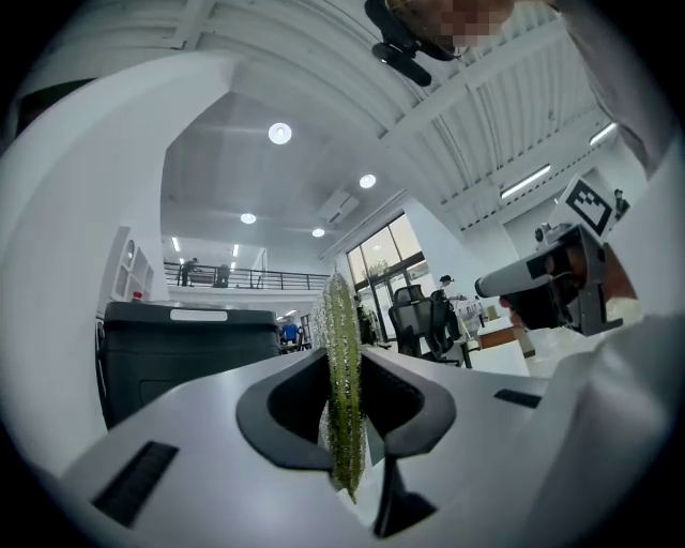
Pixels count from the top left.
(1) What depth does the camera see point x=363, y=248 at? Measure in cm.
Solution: Approximately 682.6 cm.
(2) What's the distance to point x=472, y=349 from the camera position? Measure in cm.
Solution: Around 79.9 cm.
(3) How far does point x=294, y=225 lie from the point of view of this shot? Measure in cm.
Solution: The camera is 604.7 cm from point x=294, y=225.
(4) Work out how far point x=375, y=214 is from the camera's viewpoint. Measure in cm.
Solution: Roughly 573.1 cm from the viewpoint.
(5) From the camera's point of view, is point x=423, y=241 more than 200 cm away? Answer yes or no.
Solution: Yes
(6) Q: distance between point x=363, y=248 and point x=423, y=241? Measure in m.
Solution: Estimated: 2.656 m.
